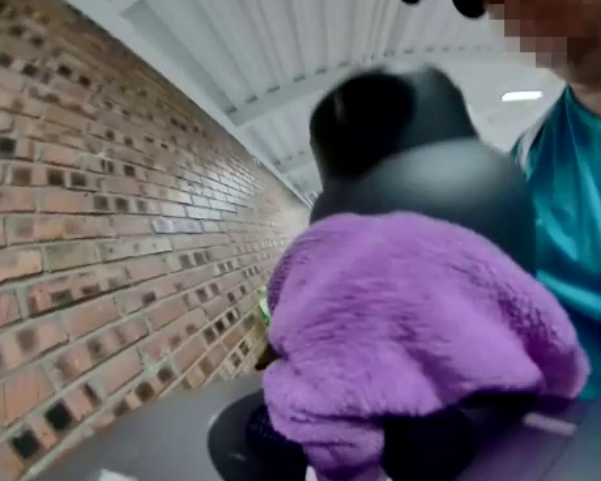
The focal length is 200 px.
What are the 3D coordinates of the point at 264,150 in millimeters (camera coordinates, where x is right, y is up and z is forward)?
(-551, 1337, 2891)

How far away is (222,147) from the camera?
1288mm

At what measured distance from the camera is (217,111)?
1.41 m

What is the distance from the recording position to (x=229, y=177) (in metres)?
1.22

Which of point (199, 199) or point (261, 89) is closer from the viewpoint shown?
point (199, 199)

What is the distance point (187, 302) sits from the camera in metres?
0.53

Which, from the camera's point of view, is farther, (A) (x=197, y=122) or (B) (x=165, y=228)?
(A) (x=197, y=122)

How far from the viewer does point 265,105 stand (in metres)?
1.82

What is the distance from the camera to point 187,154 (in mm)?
836

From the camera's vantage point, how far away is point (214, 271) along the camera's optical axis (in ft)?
2.37

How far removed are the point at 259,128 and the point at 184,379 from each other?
257.5cm

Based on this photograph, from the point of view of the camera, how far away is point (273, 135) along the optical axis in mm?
2570

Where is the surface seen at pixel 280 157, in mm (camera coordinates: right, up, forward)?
(-359, 1406, 3299)

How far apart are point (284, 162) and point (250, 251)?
2.76m

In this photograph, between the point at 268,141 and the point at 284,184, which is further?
the point at 284,184

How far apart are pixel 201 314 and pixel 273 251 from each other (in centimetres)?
89.4

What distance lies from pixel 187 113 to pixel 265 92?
1154 millimetres

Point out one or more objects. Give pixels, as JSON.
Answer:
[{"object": "cloth", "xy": [420, 327]}, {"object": "kettle", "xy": [412, 152]}]
